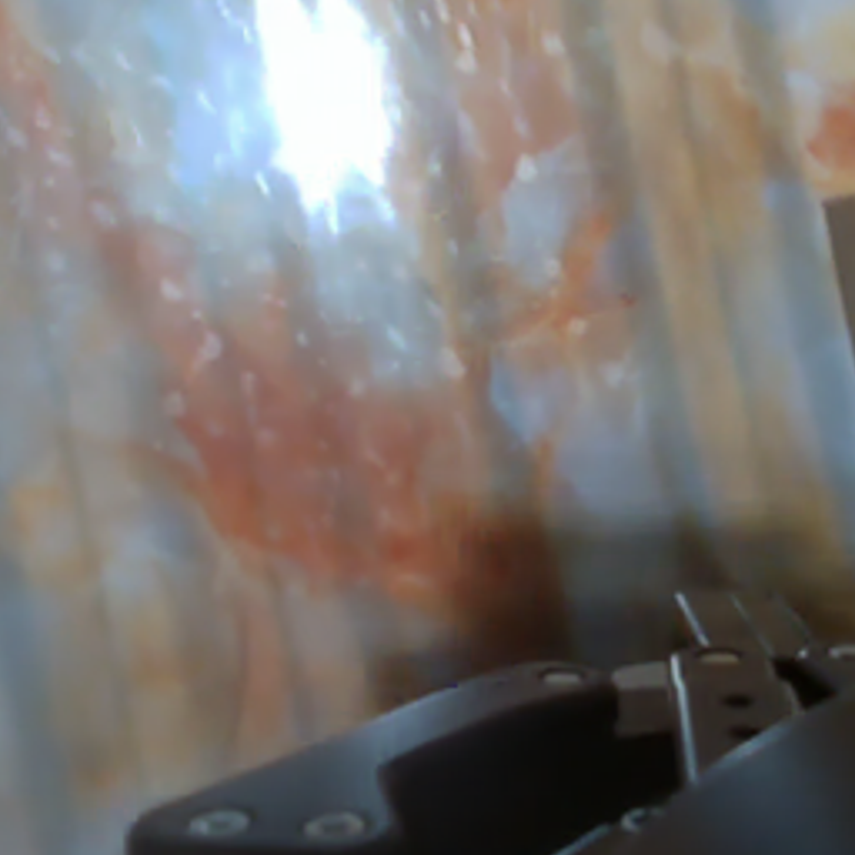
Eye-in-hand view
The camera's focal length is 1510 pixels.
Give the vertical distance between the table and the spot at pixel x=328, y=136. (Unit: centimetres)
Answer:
It's 0.0cm up.
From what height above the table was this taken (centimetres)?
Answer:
The camera is at 40.5cm.
